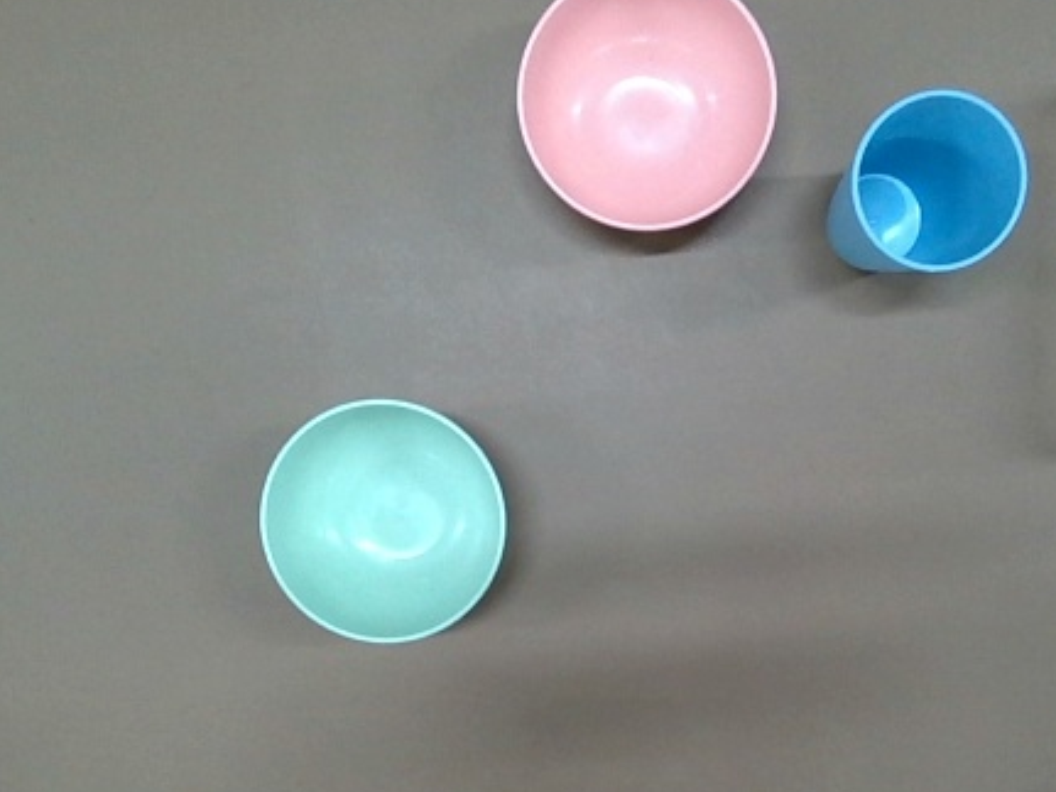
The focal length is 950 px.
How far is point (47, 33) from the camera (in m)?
0.539
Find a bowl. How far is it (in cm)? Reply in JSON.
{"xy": [648, 72], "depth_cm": 52.6}
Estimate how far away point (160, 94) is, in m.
0.543
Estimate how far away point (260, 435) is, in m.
0.569
